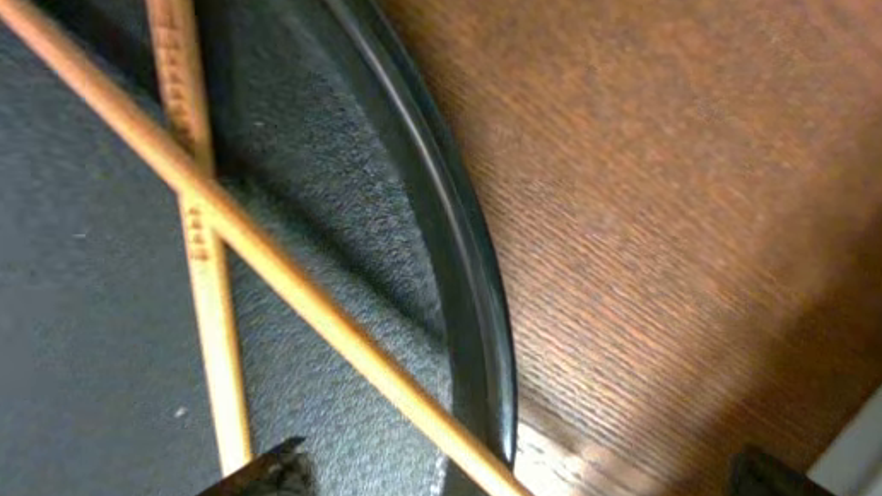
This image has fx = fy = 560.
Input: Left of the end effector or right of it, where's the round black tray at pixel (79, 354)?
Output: left
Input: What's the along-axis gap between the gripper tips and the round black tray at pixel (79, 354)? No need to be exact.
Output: 2 inches
